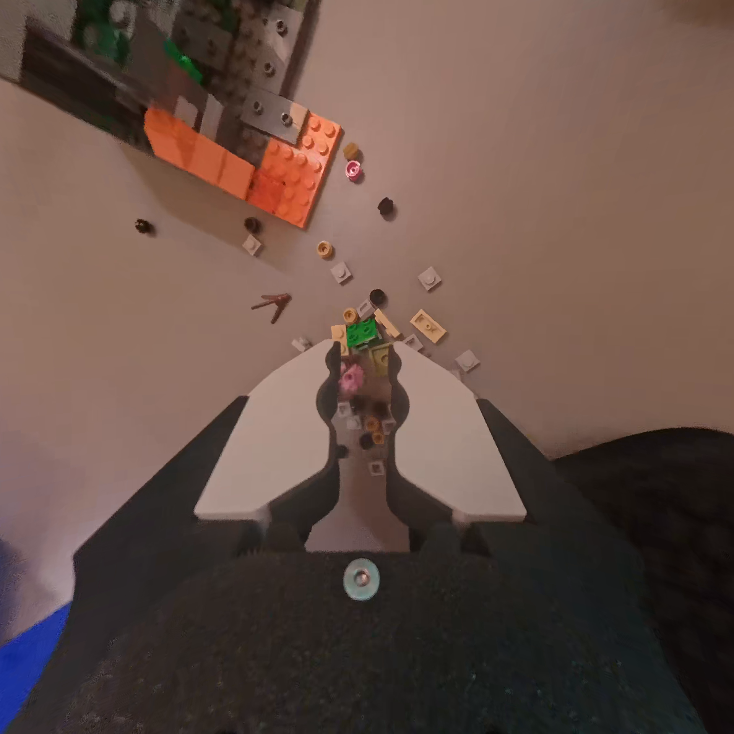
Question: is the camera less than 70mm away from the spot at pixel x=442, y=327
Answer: no

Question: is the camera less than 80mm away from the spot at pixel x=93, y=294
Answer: no

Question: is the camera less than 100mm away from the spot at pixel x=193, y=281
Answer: no

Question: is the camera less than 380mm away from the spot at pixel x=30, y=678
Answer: yes

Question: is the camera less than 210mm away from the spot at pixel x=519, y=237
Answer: yes

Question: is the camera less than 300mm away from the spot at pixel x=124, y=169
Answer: yes

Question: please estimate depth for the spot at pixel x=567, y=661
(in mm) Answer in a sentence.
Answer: The spot at pixel x=567, y=661 sits about 41mm away.

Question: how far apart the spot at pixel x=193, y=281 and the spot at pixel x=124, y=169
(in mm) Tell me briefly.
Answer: Just about 74mm.

